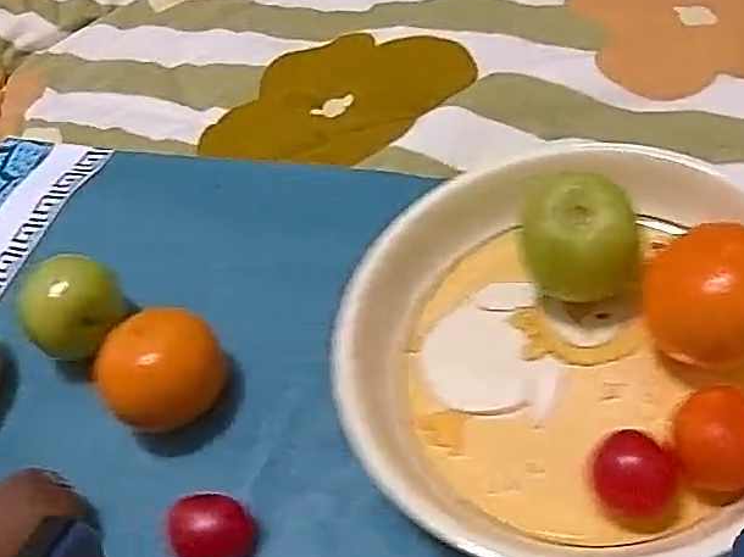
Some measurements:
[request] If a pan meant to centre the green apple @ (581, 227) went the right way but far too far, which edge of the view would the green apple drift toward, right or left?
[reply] left
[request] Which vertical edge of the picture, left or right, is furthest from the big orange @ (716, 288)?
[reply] left
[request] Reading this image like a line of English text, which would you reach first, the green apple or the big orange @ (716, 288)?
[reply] the green apple
